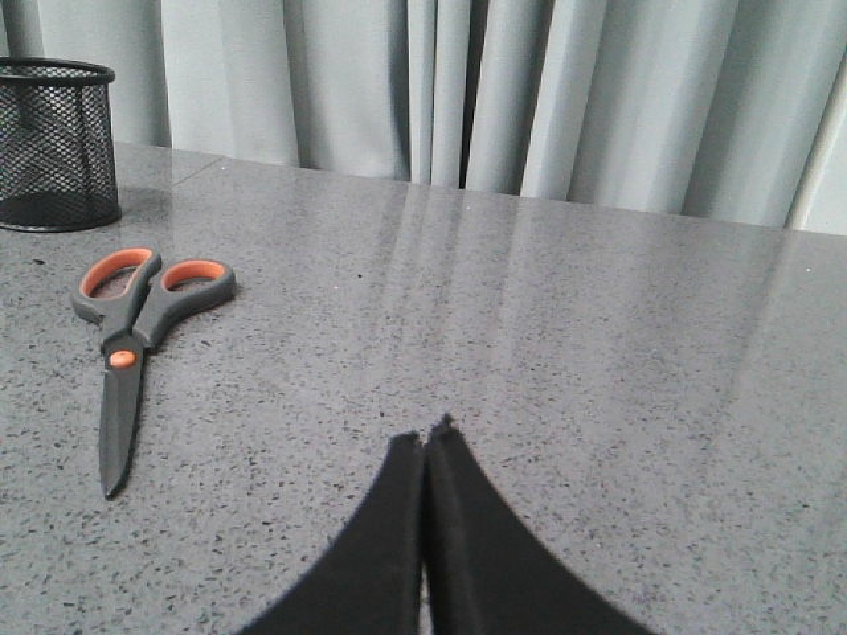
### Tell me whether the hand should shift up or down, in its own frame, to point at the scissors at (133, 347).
down

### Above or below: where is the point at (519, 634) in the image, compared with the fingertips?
below

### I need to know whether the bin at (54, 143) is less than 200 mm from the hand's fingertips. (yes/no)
no

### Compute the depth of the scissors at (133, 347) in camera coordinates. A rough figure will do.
293 mm

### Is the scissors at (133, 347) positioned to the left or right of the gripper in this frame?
left

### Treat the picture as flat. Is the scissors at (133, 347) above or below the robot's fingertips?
above

